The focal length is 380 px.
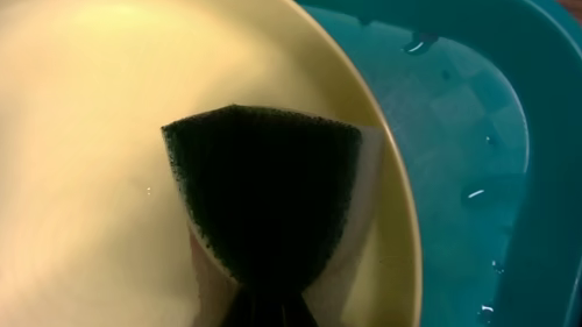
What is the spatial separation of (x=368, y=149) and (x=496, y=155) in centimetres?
4.1

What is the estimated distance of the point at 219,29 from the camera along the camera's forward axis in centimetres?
11.6

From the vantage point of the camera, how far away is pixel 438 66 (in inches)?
4.62

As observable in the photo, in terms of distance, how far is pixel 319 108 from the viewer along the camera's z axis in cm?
11.3

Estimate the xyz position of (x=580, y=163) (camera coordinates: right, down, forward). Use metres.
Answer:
(0.077, 0.000, 0.105)

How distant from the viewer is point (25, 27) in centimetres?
11.5

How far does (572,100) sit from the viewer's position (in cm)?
10.6

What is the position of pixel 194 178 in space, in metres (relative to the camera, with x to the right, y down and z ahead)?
(-0.023, 0.004, 0.091)

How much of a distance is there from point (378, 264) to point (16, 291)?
0.373 feet

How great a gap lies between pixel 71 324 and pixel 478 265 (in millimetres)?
128

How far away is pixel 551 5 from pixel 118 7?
0.404 ft

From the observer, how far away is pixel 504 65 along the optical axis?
0.377 ft

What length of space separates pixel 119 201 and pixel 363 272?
0.255 ft

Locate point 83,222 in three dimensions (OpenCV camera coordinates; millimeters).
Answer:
(-67, 19, 116)

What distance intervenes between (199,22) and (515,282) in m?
0.121

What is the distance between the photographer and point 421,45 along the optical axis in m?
0.118

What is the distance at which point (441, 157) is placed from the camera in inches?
4.60

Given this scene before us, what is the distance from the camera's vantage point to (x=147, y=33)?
0.116 m
